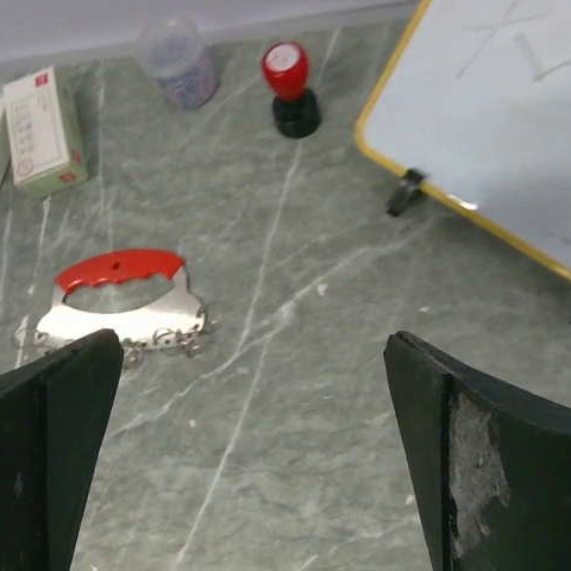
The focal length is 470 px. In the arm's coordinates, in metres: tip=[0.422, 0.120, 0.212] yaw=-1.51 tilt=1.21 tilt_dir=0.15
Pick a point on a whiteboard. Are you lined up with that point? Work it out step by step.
Whiteboard: at (508, 100)
Where the gripper would land if lowered straight down: (329, 391)
Gap right in the picture ≈ 0.130 m
Gap up in the picture ≈ 0.179 m
Picture right, in the arm's axes = (cos(yaw), sin(yaw)) = (cos(-1.51), sin(-1.51)) = (0.061, -0.998)
Picture up, in the arm's axes = (-sin(yaw), cos(yaw)) = (0.998, 0.061)
Move = gap right × picture right + gap up × picture up = 0.130 × (0.061, -0.998) + 0.179 × (0.998, 0.061) = (0.187, -0.119) m
New position = tip + move = (0.422, 0.120) + (0.187, -0.119) = (0.609, 0.001) m
Distance to move = √(0.187² + (-0.119)²) = 0.222 m
Lined up (within 0.02 m)? 0.222 ≥ 0.02, so no
